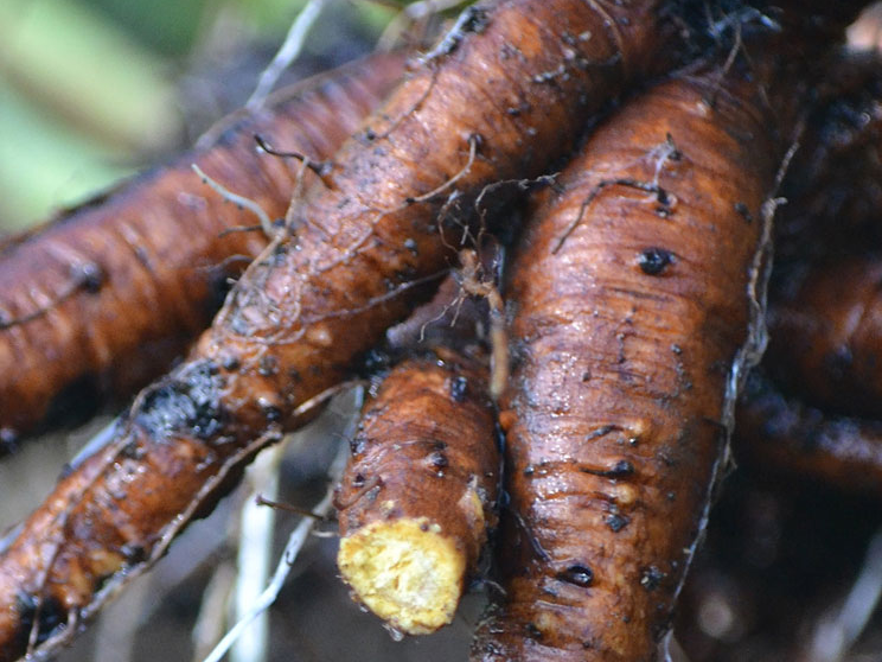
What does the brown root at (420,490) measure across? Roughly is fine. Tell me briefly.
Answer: Roughly 2 cm.
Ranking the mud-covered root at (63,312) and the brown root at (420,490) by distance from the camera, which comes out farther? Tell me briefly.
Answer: It's the mud-covered root.
